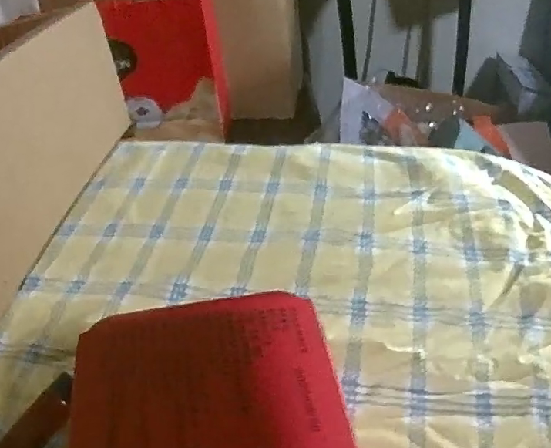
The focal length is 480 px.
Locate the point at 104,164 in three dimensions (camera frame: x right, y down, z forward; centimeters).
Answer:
(-12.2, -4.7, 32.9)

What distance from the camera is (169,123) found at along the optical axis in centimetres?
68.0

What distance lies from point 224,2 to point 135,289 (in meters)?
0.54

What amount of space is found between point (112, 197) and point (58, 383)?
0.15 m

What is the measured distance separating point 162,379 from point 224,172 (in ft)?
0.68

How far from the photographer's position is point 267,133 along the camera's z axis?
2.399 ft

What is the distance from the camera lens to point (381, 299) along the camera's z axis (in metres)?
0.22

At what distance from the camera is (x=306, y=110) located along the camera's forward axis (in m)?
0.79

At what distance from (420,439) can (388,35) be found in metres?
1.00

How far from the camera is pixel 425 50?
3.288 ft

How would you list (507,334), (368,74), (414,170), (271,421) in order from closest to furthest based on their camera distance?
(271,421)
(507,334)
(414,170)
(368,74)

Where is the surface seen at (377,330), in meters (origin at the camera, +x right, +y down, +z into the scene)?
(0.046, 0.046, 0.206)

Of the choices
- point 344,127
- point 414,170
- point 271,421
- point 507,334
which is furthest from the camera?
point 344,127

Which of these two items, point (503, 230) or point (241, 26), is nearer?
point (503, 230)

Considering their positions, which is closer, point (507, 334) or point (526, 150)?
point (507, 334)

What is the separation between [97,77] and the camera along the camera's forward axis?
315 mm

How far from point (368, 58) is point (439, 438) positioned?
3.281ft

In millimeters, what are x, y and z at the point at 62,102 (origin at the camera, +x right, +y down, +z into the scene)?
(-129, -82, 272)

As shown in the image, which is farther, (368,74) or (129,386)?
(368,74)

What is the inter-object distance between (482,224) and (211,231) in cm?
15.7

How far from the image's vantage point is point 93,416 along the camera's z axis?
0.11m

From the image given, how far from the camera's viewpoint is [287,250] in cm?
24.8

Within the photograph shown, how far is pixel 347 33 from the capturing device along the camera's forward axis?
0.83m
